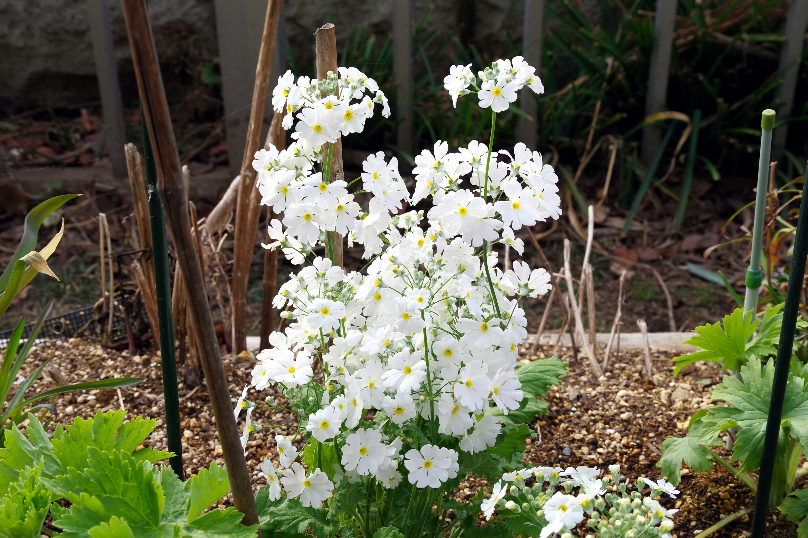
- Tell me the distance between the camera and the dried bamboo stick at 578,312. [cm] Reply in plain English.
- I'd say 121.2 cm.
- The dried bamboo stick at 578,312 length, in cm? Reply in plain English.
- I make the dried bamboo stick at 578,312 about 16.4 cm.
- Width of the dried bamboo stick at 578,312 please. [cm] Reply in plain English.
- It's about 0.8 cm across.
